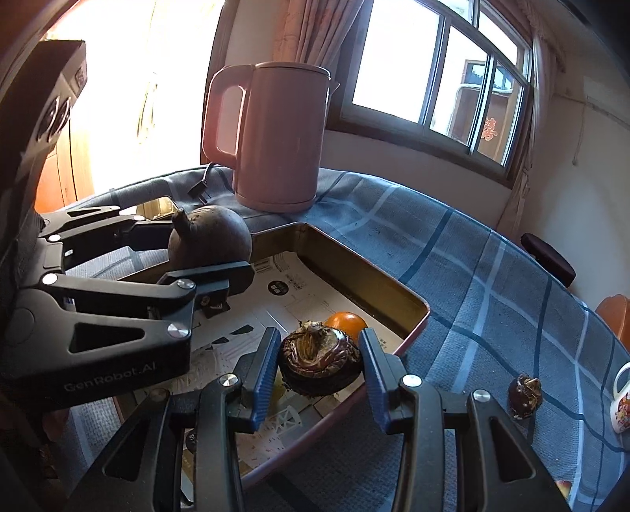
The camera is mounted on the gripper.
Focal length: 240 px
farther object (the spot at (156, 317) | the orange near (347, 321)): the orange near (347, 321)
farther object (the spot at (135, 277) | the spot at (473, 144)): the spot at (473, 144)
farther object (the spot at (340, 448) | the spot at (464, 390)): the spot at (464, 390)
